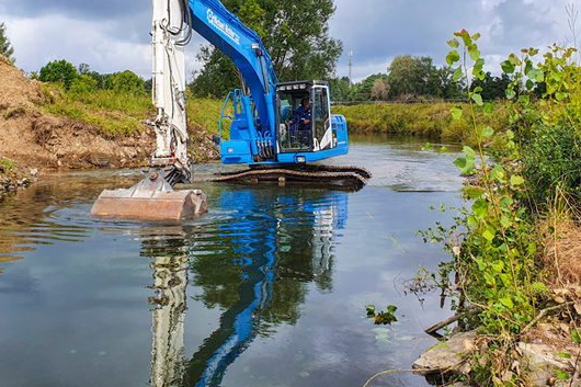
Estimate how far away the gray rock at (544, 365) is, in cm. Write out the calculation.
Edge pixels: (522, 364), (571, 364)
Real span ≈ 29.5 cm
Span in pixels = 571 - 522 = 49 px
Focal length ≈ 530 px
Distance = focal length × real span / span in pixels = 530 × 29.5 / 49 = 319.1 cm
